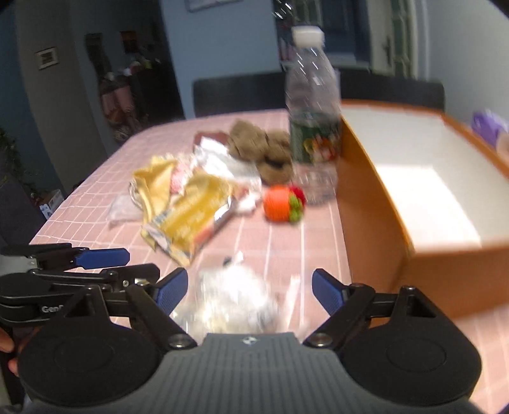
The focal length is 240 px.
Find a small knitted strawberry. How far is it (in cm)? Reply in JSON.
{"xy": [283, 203], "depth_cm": 27.7}
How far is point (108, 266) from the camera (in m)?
0.20
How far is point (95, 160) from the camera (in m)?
2.19
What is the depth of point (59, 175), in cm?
172.0
